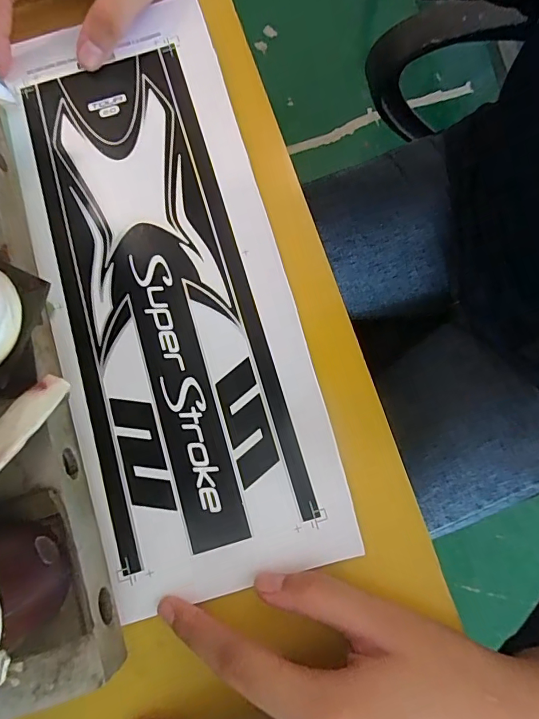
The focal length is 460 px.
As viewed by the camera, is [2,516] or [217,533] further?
[217,533]

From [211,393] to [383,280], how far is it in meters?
0.300

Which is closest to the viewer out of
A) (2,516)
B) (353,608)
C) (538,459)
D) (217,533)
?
(2,516)

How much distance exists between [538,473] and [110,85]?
19.43 inches

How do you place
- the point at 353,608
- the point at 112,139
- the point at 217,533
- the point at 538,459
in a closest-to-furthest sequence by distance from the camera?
the point at 353,608 → the point at 217,533 → the point at 112,139 → the point at 538,459

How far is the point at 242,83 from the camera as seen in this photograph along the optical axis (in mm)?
560

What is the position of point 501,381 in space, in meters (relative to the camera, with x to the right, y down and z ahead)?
(0.227, 0.021, 0.447)

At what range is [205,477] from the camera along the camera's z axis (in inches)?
8.76

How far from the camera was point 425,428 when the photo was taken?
0.458 metres

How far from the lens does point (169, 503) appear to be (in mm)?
221

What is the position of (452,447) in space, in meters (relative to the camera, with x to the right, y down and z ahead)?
(0.181, 0.086, 0.452)

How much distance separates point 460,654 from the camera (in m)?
0.187

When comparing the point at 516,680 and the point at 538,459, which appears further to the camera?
the point at 538,459

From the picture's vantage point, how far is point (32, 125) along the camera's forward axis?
0.838 feet

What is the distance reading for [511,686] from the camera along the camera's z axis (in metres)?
0.179

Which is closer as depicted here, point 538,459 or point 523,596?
point 538,459

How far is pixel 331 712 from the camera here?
16.9 centimetres

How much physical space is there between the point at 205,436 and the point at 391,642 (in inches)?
4.61

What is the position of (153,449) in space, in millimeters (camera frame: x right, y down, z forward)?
(-57, 44, 226)

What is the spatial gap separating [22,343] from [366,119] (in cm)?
115.7

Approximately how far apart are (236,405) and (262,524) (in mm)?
57

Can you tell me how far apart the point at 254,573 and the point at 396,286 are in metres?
0.346

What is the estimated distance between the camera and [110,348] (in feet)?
0.765
